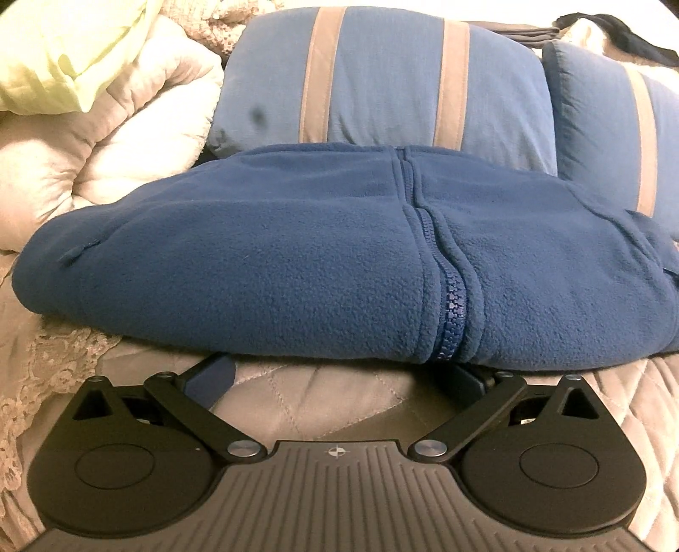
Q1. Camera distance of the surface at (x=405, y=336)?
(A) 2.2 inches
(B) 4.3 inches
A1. B

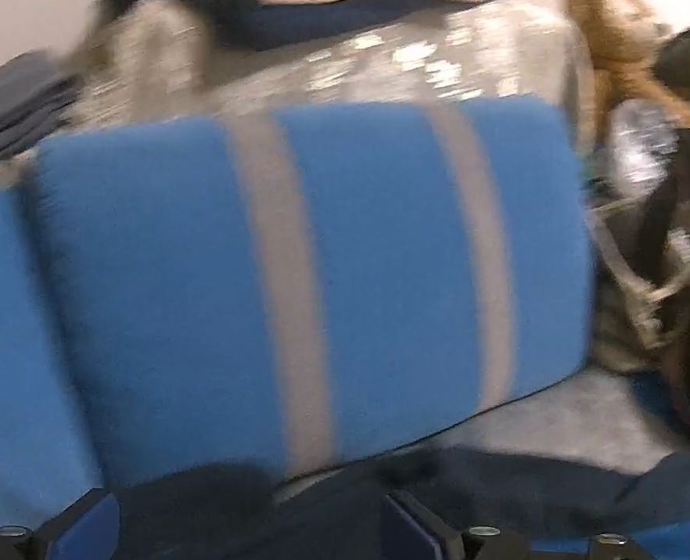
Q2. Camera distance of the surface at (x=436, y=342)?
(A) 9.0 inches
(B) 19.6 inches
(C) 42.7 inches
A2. B

